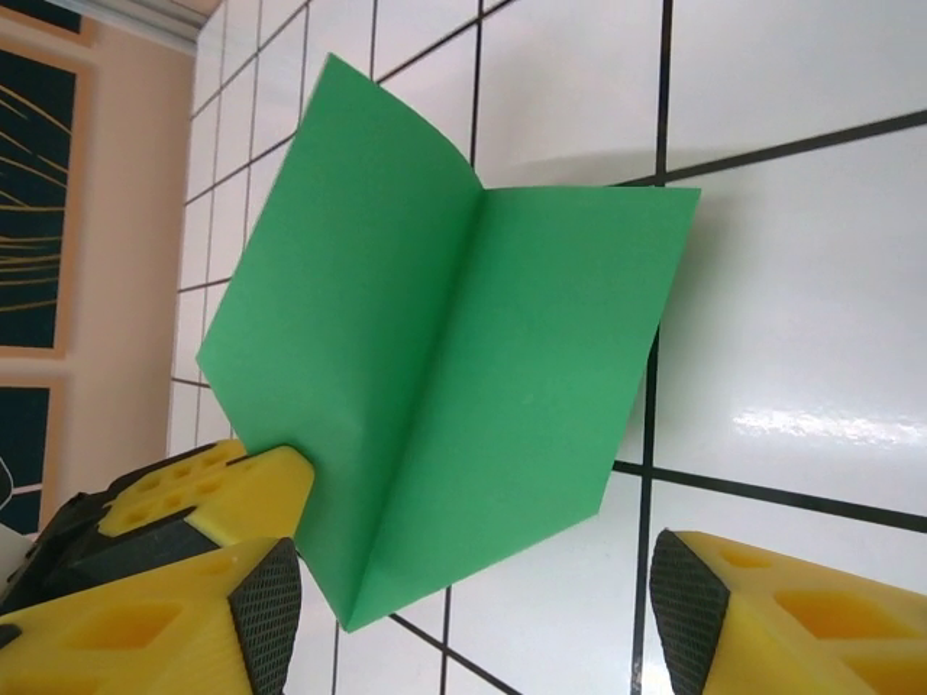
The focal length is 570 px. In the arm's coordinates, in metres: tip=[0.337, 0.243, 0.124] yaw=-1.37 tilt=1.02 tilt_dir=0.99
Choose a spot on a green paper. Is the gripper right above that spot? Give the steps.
Green paper: at (423, 329)
Spot straight below the gripper: (766, 513)
Gap right in the image ≈ -0.094 m
Gap up in the image ≈ 0.065 m
Image right, in the arm's axes = (cos(yaw), sin(yaw)) = (cos(-1.37), sin(-1.37)) = (0.199, -0.980)
Image up, in the arm's axes = (-sin(yaw), cos(yaw)) = (0.980, 0.199)
Move = gap right · image right + gap up · image up = -0.094 · (0.199, -0.980) + 0.065 · (0.980, 0.199) = (0.045, 0.105) m
Goal = tip + move = (0.337, 0.243) + (0.045, 0.105) = (0.382, 0.348) m
Distance to move = √(0.045² + 0.105²) = 0.114 m
Lined up (within 0.02 m)? 0.114 ≥ 0.02, so no
